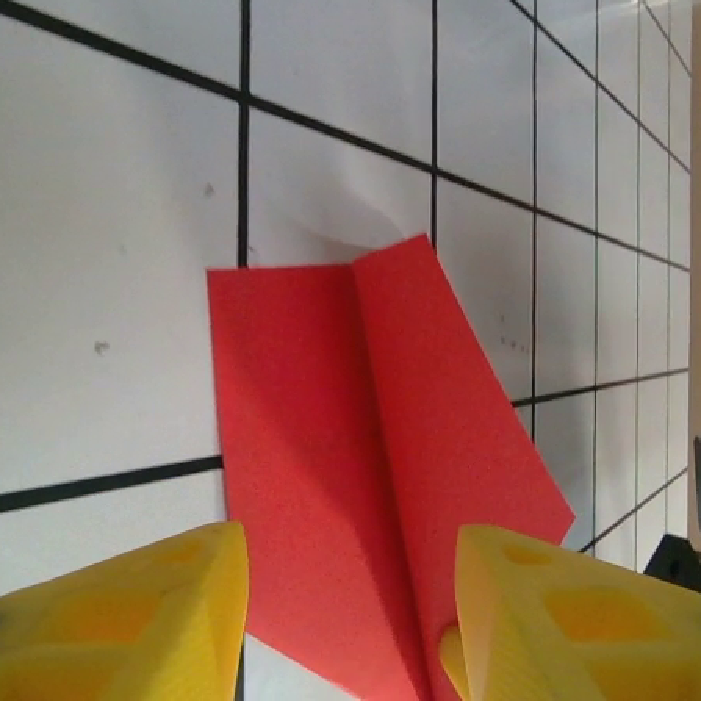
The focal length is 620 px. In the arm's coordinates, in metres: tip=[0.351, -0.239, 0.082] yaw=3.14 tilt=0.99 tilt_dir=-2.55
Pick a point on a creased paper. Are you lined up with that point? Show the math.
Creased paper: pixel (359, 420)
Spot straight below the gripper: (95, 487)
Offset right in the picture ~ 0.093 m
Offset up in the picture ~ 0.007 m
Picture right, in the arm's axes = (cos(yaw), sin(yaw)) = (cos(3.14), sin(3.14)) = (-1.000, 0.002)
Picture up, in the arm's axes = (-sin(yaw), cos(yaw)) = (-0.002, -1.000)
Move = offset right * picture right + offset up * picture up = 0.093 * (-1.000, 0.002) + 0.007 * (-0.002, -1.000) = (-0.093, -0.007) m
New position = tip + move = (0.351, -0.239) + (-0.093, -0.007) = (0.258, -0.246) m
Length of the move = sqrt((-0.093)**2 + (-0.007)**2) = 0.093 m
Lined up (within 0.02 m)? 0.093 >= 0.02, so no
